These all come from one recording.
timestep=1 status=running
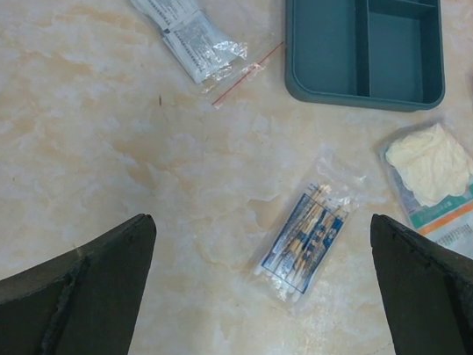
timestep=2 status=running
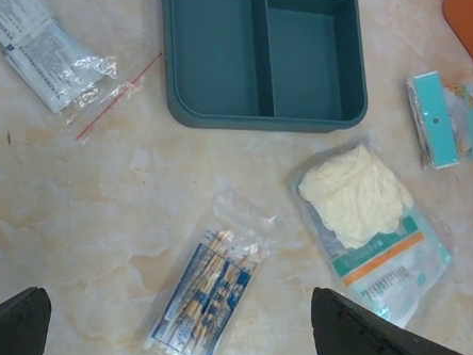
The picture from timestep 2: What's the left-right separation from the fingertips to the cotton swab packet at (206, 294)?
Roughly 1.9 centimeters to the right.
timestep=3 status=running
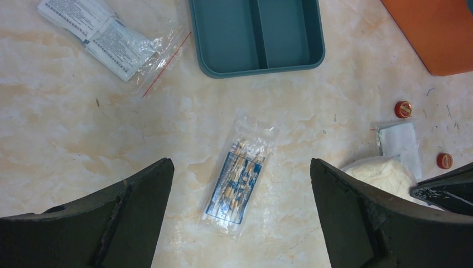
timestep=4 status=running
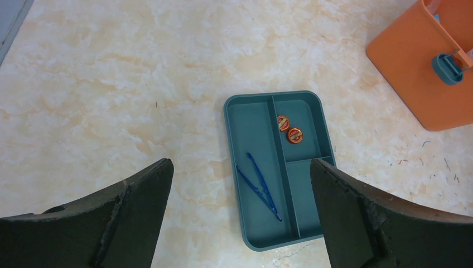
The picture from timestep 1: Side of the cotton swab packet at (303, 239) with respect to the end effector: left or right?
From what I can see, right.
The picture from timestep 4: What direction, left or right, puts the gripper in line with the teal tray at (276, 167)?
That's right.
